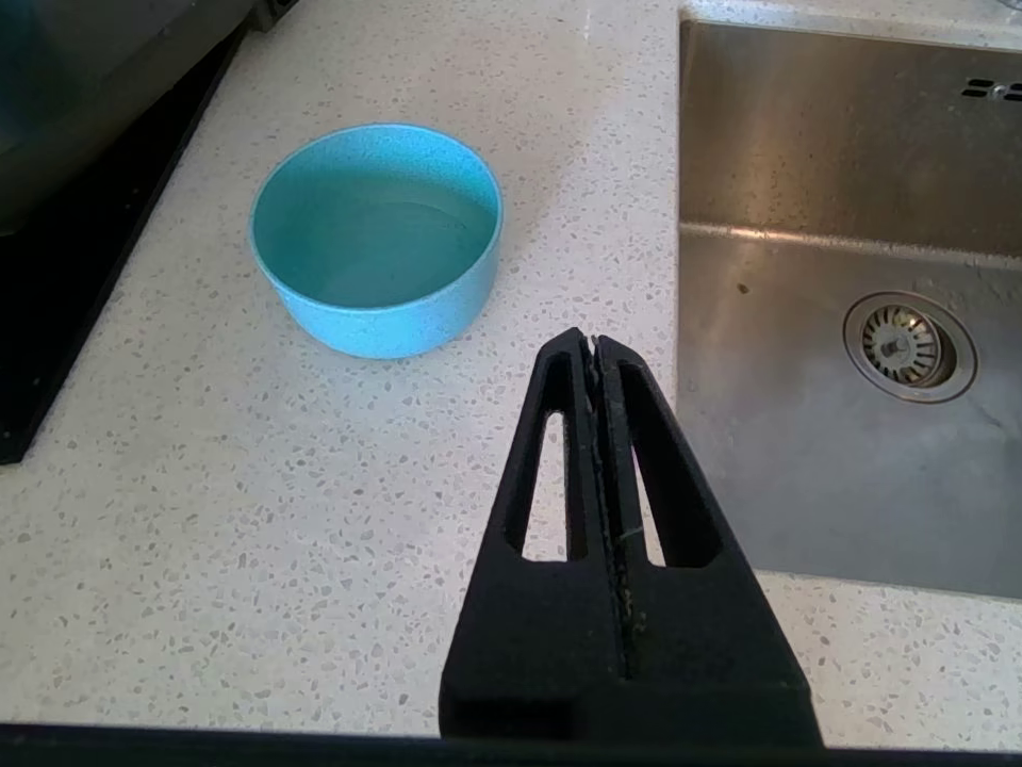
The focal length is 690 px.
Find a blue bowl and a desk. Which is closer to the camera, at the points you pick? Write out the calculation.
Blue bowl: at (376, 237), depth ≈ 34.3 cm
Desk: at (162, 533), depth ≈ 27.8 cm
Depths: 27.8 < 34.3
Closer to the camera: desk
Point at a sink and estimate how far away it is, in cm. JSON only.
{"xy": [906, 160], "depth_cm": 47.4}
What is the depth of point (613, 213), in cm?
35.7
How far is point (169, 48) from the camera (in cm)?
35.1
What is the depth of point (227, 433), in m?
0.30
